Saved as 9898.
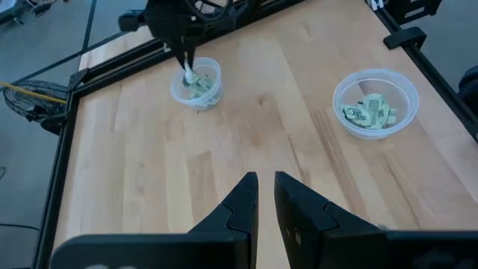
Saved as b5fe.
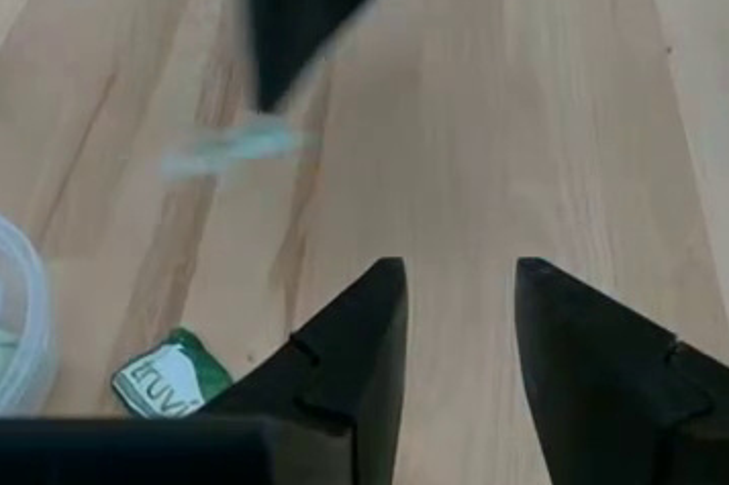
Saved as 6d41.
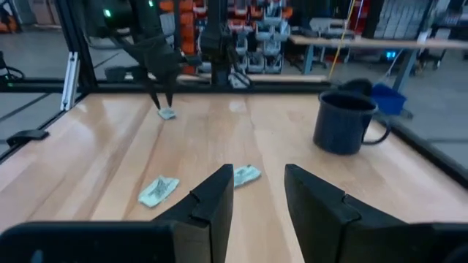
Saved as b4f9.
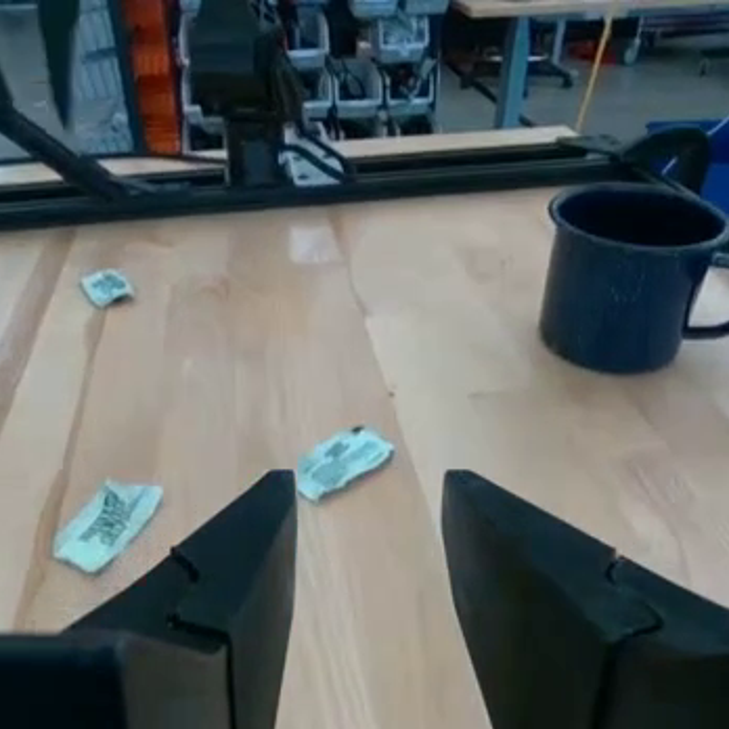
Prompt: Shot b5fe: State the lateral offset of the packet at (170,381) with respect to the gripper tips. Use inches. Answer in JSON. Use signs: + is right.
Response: {"right_in": -3.9}

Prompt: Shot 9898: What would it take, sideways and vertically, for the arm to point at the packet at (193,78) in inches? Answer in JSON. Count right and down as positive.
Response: {"right_in": -4.1, "down_in": -0.1}

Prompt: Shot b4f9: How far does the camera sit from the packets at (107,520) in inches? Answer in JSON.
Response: {"value_in": 13.3}

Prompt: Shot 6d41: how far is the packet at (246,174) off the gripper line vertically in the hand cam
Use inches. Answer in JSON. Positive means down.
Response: {"down_in": 5.3}

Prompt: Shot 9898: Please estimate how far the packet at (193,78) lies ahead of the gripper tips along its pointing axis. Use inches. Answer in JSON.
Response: {"value_in": 14.7}

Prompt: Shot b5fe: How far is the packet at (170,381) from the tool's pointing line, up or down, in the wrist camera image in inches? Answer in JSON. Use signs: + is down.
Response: {"down_in": 4.3}

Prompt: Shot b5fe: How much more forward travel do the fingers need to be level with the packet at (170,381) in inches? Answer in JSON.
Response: {"value_in": 4.4}

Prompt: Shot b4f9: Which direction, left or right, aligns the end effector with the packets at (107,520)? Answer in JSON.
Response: {"value": "left"}

